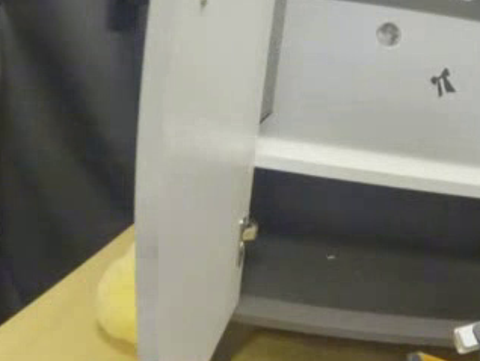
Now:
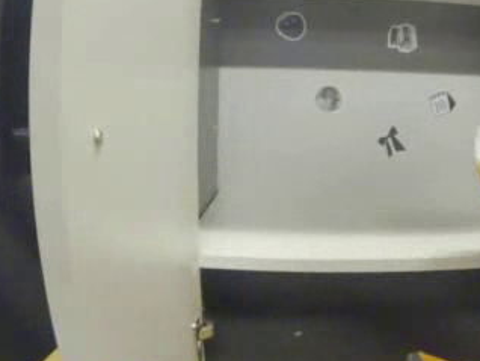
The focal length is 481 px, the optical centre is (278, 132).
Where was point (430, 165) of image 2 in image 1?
[478, 108]
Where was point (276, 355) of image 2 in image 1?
[308, 271]
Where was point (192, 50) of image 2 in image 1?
out of view
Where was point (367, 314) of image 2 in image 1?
[398, 246]
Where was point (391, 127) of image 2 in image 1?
[444, 69]
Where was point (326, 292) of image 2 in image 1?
[363, 219]
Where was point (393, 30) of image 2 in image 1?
out of view
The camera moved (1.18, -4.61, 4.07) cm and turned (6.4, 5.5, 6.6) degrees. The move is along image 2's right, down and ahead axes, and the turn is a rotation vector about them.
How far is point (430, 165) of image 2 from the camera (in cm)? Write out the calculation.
Match in image 1: (478, 108)
Lens distortion: too large to triangulate
Depth: about 74.9 cm
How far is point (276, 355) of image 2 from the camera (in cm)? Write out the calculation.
Match in image 1: (308, 271)
Lens distortion: too large to triangulate
Depth: about 55.8 cm
